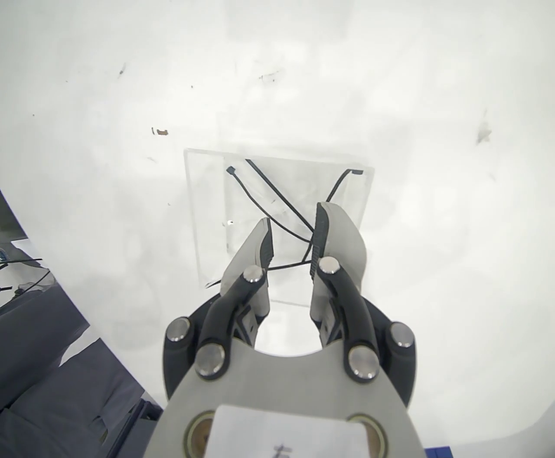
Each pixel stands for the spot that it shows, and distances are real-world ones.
Prompt: How far is it from pixel (120, 60) over to pixel (483, 367)?
Response: Somewhere around 16.1in.

Prompt: Please estimate how far pixel (181, 264) lies from pixel (438, 351).
Response: Roughly 10.1in in a straight line.

Prompt: which is deeper pixel (438, 351) or pixel (211, 337)
Response: Pixel (438, 351) is the more distant one.

Prompt: Which is nearer in depth, pixel (192, 60) or pixel (261, 341)?
Response: Going with pixel (192, 60).

Prompt: As seen in the photo, which lies farther from the camera: pixel (120, 60) or pixel (181, 264)?
Response: It's pixel (181, 264).

Prompt: Is pixel (483, 367) more than 20in from where the picture was taken? Yes or no?
Response: no

Prompt: Pixel (192, 60) from pixel (261, 341), distance?
Response: approx 9.5in

